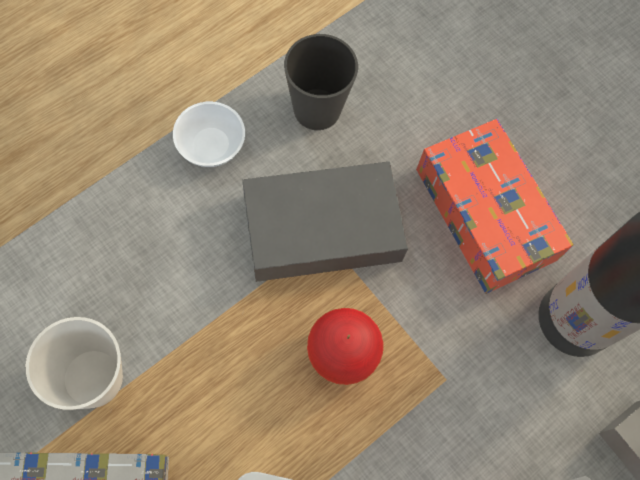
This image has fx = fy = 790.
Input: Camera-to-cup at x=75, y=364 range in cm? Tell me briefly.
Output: Maybe 85.7 cm.
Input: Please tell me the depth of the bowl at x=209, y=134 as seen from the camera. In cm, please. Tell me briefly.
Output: Somewhere near 96.1 cm.
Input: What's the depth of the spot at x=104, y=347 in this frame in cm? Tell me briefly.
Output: 84.5 cm, roughly.
